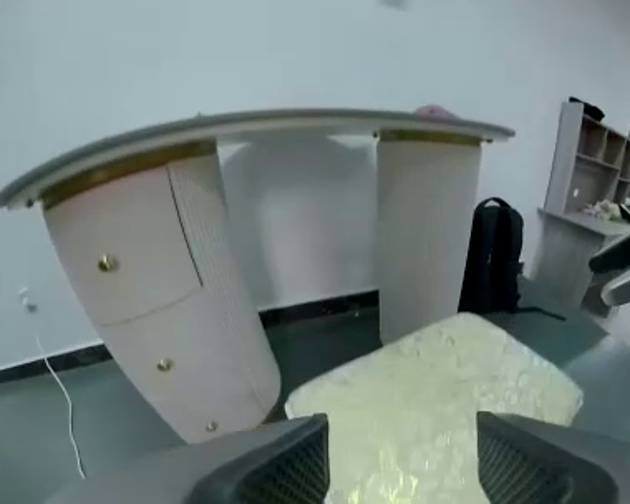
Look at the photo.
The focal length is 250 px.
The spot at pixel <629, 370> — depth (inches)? 14.4 in.
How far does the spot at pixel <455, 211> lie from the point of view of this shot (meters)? 0.473 m.
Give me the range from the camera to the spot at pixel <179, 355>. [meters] 0.417 m.
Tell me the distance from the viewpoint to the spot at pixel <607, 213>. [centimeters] 74.3 cm.
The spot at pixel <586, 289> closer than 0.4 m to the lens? No.
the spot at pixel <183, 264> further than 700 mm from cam No.
